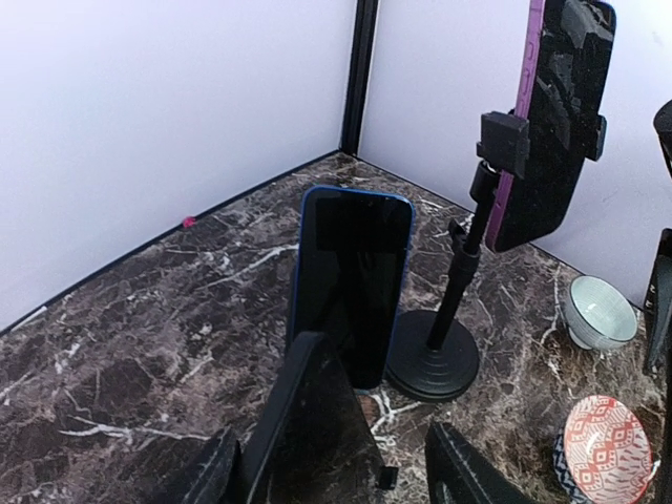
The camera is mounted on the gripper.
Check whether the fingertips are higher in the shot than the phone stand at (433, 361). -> no
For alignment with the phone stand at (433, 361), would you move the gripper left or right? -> right
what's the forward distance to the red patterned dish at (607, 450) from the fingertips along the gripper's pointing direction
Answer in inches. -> about 3.5 inches
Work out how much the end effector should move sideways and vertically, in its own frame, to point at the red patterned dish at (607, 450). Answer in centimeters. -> right: 28.5 centimeters and down: 20.1 centimeters
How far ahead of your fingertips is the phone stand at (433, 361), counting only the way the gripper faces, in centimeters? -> about 20.3 centimeters
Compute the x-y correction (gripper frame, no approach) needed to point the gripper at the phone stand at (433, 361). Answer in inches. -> right: 4.0 inches and down: 5.8 inches
